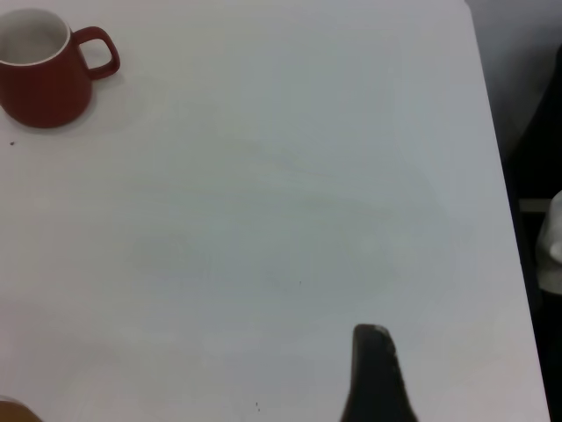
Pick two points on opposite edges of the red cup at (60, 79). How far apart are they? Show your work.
Physical size ≈ 10.4 cm
Edge pixels: (60, 18), (60, 126)
Size in the image = 126 − 18 = 108 px
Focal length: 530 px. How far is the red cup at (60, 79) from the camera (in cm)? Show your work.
Depth = focal length × physical size / size in the image = 530 × 10.4 / 108 = 51.0 cm
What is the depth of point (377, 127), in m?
0.590
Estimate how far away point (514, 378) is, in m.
0.467
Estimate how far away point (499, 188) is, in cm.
56.3
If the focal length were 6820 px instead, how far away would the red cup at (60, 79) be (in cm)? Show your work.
Depth = focal length × physical size / size in the image = 6820 × 10.4 / 108 = 656.7 cm
